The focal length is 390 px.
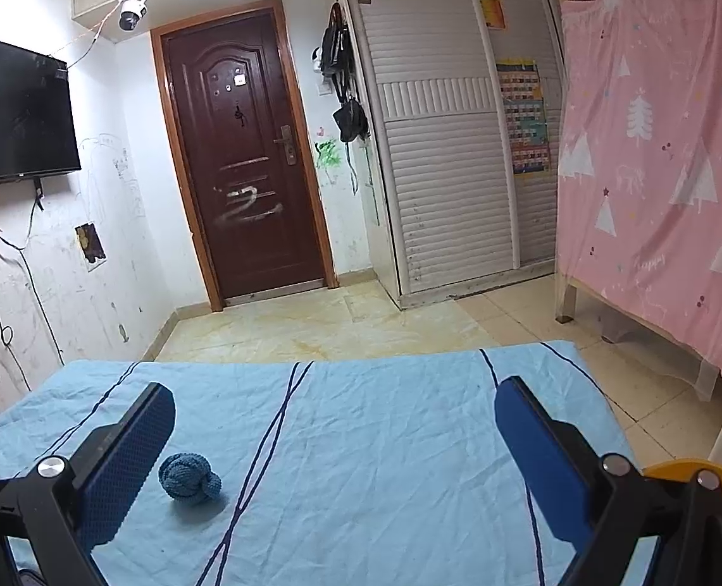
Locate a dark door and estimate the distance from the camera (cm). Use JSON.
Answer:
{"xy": [242, 148], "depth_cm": 232.4}

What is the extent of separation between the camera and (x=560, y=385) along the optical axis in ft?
0.848

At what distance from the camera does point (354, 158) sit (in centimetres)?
224.1

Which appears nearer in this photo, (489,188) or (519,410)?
(519,410)

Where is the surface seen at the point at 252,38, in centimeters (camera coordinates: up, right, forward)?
(165.8, -68.0, 206.4)

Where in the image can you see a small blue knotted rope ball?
[190,480]

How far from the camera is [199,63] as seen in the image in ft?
6.735

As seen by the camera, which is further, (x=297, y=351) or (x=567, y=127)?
(x=297, y=351)

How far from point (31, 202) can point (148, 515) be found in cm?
149.9

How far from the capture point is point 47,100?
3.463ft

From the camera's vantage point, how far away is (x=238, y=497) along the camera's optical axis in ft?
0.688

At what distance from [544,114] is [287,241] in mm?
1872

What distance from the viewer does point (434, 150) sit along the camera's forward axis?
6.284ft

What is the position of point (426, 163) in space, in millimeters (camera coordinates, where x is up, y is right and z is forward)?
(670, 350, 1928)

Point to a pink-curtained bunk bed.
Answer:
(710, 161)

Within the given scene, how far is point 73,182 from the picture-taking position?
1.391 meters

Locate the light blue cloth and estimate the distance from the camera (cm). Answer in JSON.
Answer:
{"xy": [362, 477], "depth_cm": 21.8}

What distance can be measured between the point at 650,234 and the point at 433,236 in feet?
3.878

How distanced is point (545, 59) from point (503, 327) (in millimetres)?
1649

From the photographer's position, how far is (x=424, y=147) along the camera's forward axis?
1.899m

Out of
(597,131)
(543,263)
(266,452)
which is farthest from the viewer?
(543,263)
